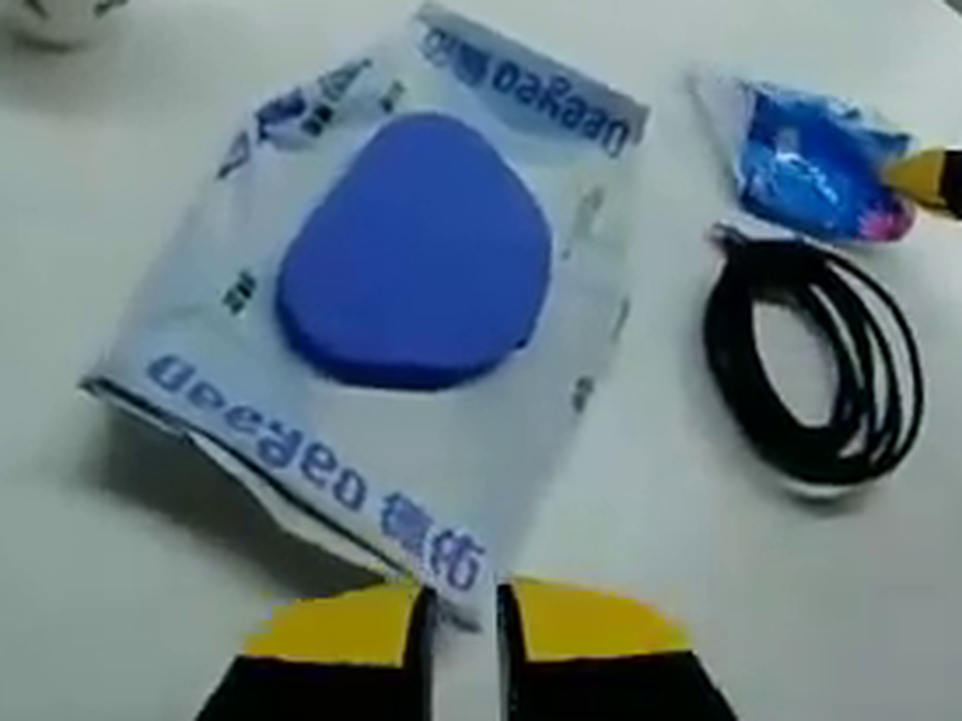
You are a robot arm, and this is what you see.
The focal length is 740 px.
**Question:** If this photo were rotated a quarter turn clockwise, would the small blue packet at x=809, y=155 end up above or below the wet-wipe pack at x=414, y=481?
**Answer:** below

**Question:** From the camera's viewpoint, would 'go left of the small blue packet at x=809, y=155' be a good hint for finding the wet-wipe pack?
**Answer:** yes

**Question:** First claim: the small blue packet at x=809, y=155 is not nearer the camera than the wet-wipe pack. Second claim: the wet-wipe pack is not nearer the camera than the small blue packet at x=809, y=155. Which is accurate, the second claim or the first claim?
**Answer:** the first claim

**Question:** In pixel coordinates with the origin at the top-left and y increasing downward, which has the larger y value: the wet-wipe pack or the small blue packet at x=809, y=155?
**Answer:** the wet-wipe pack

